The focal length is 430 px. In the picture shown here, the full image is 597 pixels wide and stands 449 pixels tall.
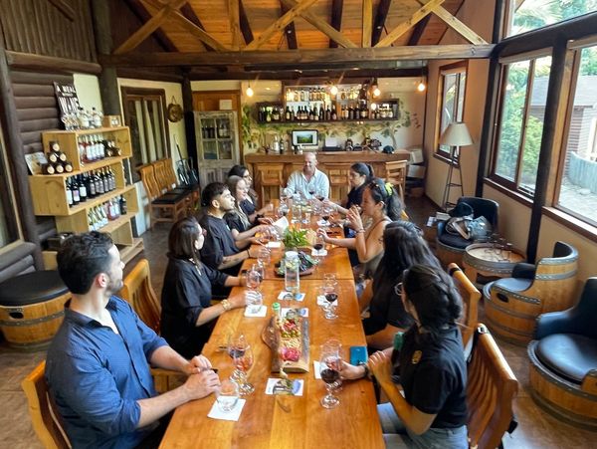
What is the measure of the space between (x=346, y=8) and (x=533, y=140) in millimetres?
4186

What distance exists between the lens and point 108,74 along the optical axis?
598 centimetres

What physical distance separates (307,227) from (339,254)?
0.70m

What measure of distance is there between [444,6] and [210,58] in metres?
4.09

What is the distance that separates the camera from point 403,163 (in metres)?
7.86

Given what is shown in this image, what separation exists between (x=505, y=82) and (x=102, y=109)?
5547 millimetres

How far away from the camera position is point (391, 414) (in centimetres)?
216

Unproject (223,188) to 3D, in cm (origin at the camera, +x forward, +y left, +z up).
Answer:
(366, 64, 31)

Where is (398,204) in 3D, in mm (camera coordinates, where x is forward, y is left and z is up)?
(3697, -863, 172)

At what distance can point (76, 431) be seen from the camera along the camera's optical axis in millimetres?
1739

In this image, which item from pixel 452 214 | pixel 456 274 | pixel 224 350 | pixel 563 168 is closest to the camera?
pixel 224 350

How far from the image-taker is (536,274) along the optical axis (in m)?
3.51

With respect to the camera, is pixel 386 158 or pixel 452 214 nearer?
pixel 452 214

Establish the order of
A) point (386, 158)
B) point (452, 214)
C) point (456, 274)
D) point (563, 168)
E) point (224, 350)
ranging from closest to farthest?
point (224, 350)
point (456, 274)
point (563, 168)
point (452, 214)
point (386, 158)

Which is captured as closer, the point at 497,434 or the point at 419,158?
the point at 497,434

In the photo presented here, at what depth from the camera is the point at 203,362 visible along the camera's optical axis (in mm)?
1982

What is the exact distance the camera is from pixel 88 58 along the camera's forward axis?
5.66 metres

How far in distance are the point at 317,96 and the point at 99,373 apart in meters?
8.47

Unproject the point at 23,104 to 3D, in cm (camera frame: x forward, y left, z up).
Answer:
(443, 285, 125)

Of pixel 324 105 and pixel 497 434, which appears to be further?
pixel 324 105

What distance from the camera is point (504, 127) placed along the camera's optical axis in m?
5.77

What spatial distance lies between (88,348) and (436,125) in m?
8.12

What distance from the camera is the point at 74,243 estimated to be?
69.2 inches
